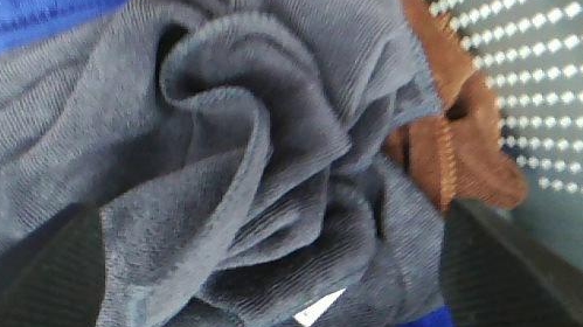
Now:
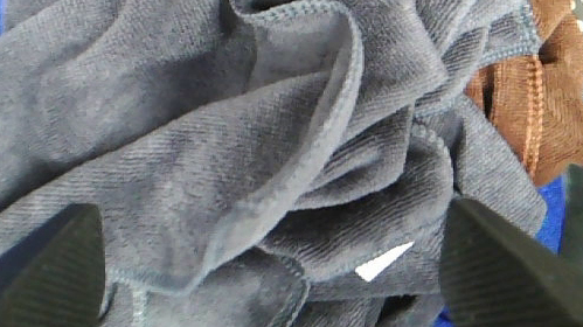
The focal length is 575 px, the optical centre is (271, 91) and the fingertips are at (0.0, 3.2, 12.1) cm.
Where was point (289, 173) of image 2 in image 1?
[196, 242]
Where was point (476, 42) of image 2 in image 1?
[383, 108]
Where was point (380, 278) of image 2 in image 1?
[319, 323]
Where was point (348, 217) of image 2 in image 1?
[281, 272]
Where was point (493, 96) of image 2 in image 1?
[409, 152]
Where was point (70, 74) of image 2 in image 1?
[23, 165]
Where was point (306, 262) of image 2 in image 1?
[244, 314]
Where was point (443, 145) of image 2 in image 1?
[364, 200]
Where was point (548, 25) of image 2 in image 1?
[452, 86]
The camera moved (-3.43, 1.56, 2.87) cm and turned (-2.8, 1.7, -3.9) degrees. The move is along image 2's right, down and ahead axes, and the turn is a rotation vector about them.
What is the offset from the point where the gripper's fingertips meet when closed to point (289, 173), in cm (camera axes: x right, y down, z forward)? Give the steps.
Same point in image 1: (196, 242)
Lens distortion: small
With the camera's turn undone = (196, 242) rotated by (2.8, -1.7, 3.9) degrees = (170, 207)
Disparity in x = 170 - 289 = -119 px
Pixels from centre = 170 - 271 = -101 px
Depth = (focal length · move right - pixels from centre · move ahead) / disparity = (575 · (-3.43) - (-101) · 2.87) / (-119) = (-1972.25 - (-289.87)) / (-119) = -1682.38 / (-119) = 14.1 cm
Right of the camera = (x - centre x) · depth / focal length = (289 - 271) · 14.1 / 575 = 0.4 cm
Down from the camera = (y - centre y) · depth / focal length = (173 - 91) · 14.1 / 575 = 2.0 cm
Offset = (right, down, depth) - fingertips = (0.4, 2.0, 14.1) - (0.0, 3.2, 12.1) = (0.4, -1.2, 2.0) cm
Would closing now pinch that exact spot? no
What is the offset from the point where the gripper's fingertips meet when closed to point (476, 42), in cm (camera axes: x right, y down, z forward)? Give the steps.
Same point in image 1: (383, 108)
Lens distortion: small
With the camera's turn undone = (383, 108) rotated by (2.8, -1.7, 3.9) degrees = (365, 87)
Disparity in x = 365 - 476 = -111 px
Pixels from centre = 365 - 271 = 94 px
Depth = (focal length · move right - pixels from centre · move ahead) / disparity = (575 · (-3.43) - 94 · 2.87) / (-111) = (-1972.25 - 269.78) / (-111) = -2242.03 / (-111) = 20.2 cm
Right of the camera = (x - centre x) · depth / focal length = (476 - 271) · 20.2 / 575 = 7.2 cm
Down from the camera = (y - centre y) · depth / focal length = (42 - 91) · 20.2 / 575 = -1.7 cm
Offset = (right, down, depth) - fingertips = (7.2, -1.7, 20.2) - (0.0, 3.2, 12.1) = (7.2, -4.9, 8.1) cm
Would closing now pinch that exact spot? no
